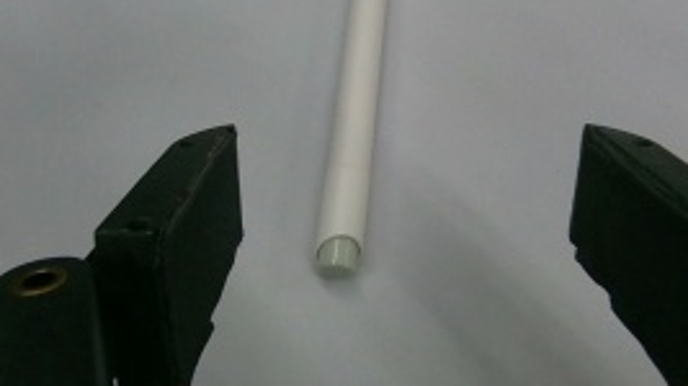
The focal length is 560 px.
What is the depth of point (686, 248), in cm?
6.8
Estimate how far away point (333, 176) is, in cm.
15.3
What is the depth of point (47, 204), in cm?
16.5
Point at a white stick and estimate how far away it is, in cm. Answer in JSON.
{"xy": [344, 214], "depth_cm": 14.5}
